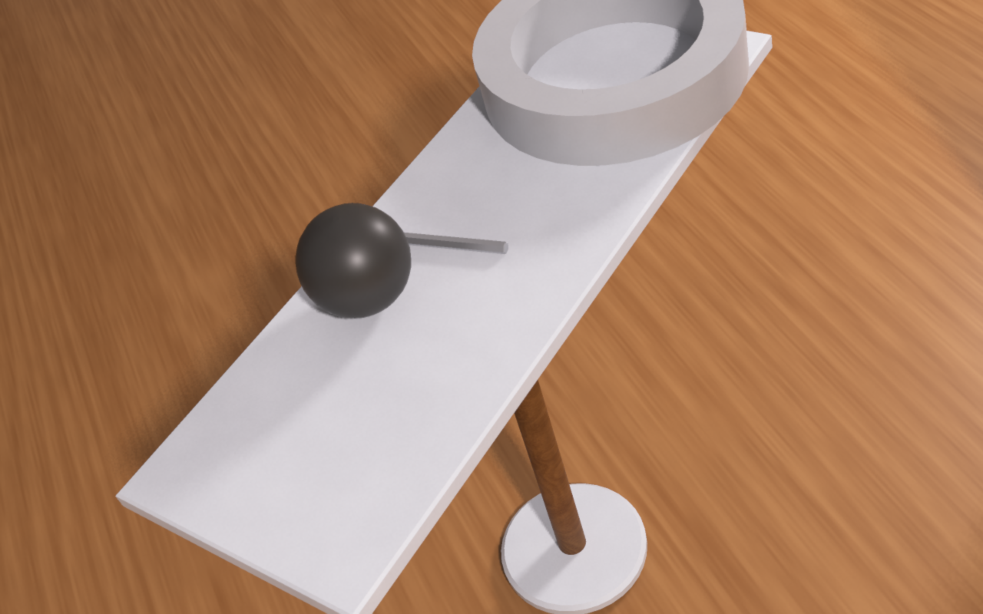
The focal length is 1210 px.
[request] Work out which of the ball seen at (353, 260) and the point at (848, 427) is closer to the camera.
1. the point at (848, 427) 2. the ball seen at (353, 260)
[reply] 2. the ball seen at (353, 260)
[request] Which sits closer to the camera, the point at (617, 90) or the point at (954, 221), in this frame?
1. the point at (617, 90) 2. the point at (954, 221)
[reply] 1. the point at (617, 90)
[request] does the point at (425, 136) sit further than 50 cm away from the lens
1. Yes 2. No
[reply] 1. Yes
[request] Okay, the point at (521, 553) versus the point at (564, 298): which one's closer to the camera?
1. the point at (521, 553) 2. the point at (564, 298)
[reply] 2. the point at (564, 298)
[request] The point at (809, 78) — depth?
1. 55.8 cm 2. 79.8 cm
[reply] 2. 79.8 cm
[request] Tell me how far it is between the point at (809, 78) and the ball seen at (353, 260).
1. 95.8 cm 2. 49.5 cm
[reply] 2. 49.5 cm
[request] What distance is there between the point at (425, 136) and the point at (954, 221)?
1. 22.1 cm 2. 35.6 cm
[reply] 2. 35.6 cm
